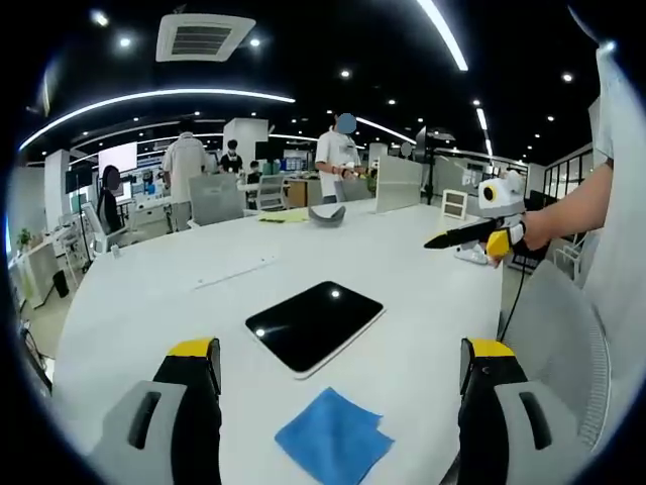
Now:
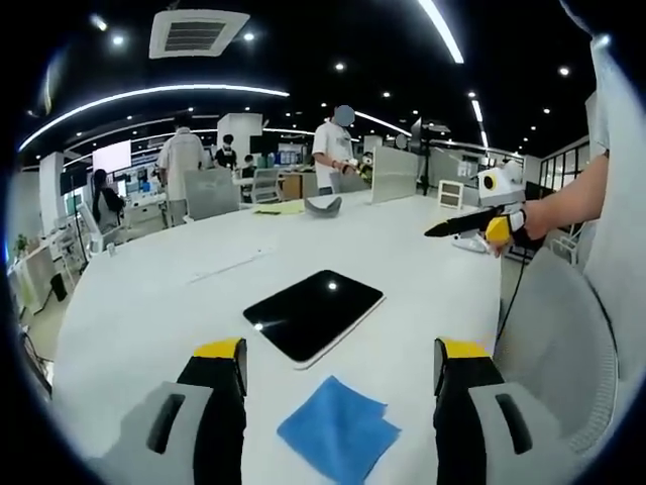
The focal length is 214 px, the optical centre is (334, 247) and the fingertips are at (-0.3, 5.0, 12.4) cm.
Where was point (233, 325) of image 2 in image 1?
[233, 332]
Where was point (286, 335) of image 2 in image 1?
[286, 345]
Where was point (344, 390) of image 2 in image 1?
[341, 401]
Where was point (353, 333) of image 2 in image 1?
[353, 345]
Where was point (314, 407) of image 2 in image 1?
[311, 417]
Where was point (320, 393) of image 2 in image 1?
[318, 403]
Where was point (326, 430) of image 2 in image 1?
[322, 440]
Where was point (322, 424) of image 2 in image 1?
[319, 433]
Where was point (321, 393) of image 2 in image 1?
[319, 403]
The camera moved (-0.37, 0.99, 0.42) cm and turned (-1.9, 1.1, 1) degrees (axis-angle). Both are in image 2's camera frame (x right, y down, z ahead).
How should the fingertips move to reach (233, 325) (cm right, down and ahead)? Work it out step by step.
Same point in image 1: (233, 332)
Lens distortion: too large to triangulate
Estimated depth ≈ 31.3 cm
Right of the camera ≈ -16.9 cm
Down from the camera ≈ 13.1 cm
From the fingertips = (right, down, depth) − fingertips = (-16.9, 13.1, 31.3) − (-0.3, 5.0, 12.4) = (-16.6, 8.1, 18.9) cm
Would the fingertips close on that exact spot? no
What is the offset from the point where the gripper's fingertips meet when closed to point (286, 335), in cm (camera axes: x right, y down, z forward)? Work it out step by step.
Same point in image 1: (286, 345)
Lens distortion: small
Without the rotation = (286, 345) rotated by (1.9, -1.1, -1) degrees = (284, 338)
Parallax in y = 338 − 335 = 3 px, too small to triangulate
Estimated depth ≈ 29.9 cm
Right of the camera ≈ -7.3 cm
Down from the camera ≈ 13.4 cm
From the fingertips = (right, down, depth) − fingertips = (-7.3, 13.4, 29.9) − (-0.3, 5.0, 12.4) = (-7.0, 8.4, 17.5) cm
Would the fingertips close on that exact spot? no
